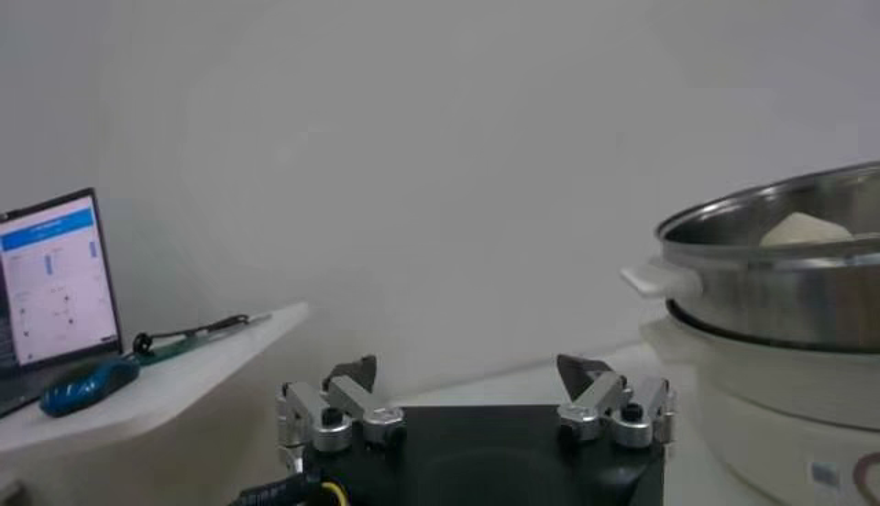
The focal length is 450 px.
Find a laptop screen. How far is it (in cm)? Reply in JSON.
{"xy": [52, 283], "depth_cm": 67.7}
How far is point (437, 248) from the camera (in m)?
0.74
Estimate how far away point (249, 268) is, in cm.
79.7
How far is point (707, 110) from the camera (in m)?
0.65
